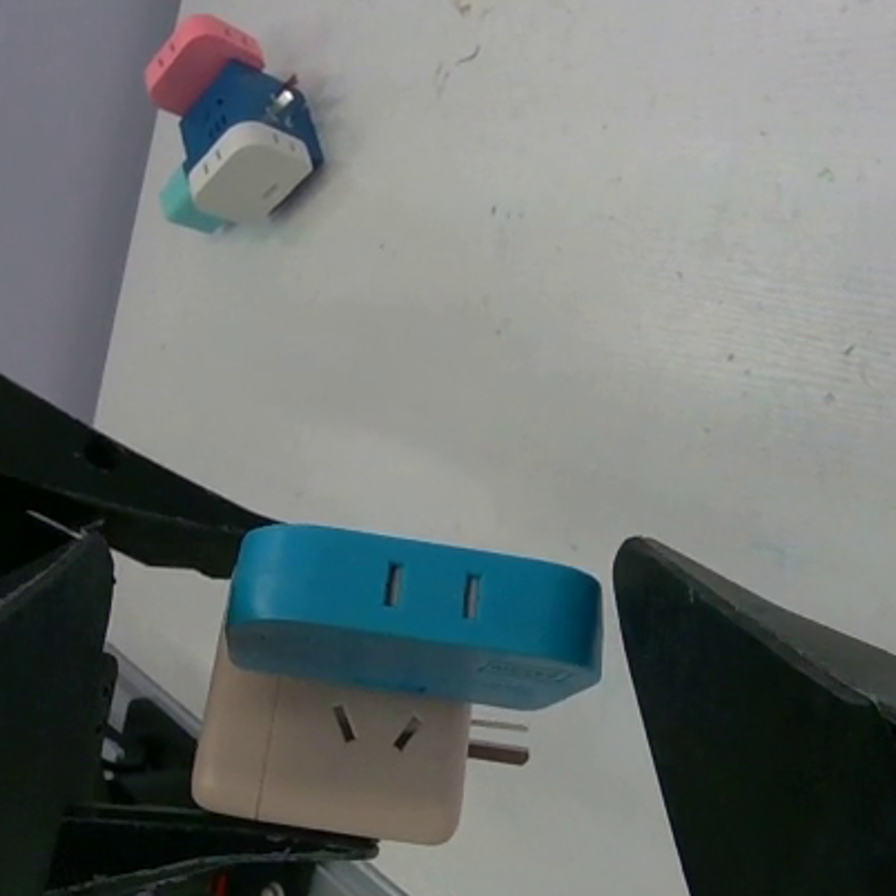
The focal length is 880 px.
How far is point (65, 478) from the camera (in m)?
0.186
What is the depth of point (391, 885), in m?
0.458
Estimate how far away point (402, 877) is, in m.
0.452
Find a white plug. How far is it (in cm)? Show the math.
Position in the image: (255, 163)
Opposite edges: (208, 213), (287, 134)
Span in the image = √((287 - 208)² + (213 - 134)²) = 112 px
Actual span ≈ 6.9 cm
Depth = focal length × actual span / span in the image = 880 × 6.9 / 112 = 54.2 cm
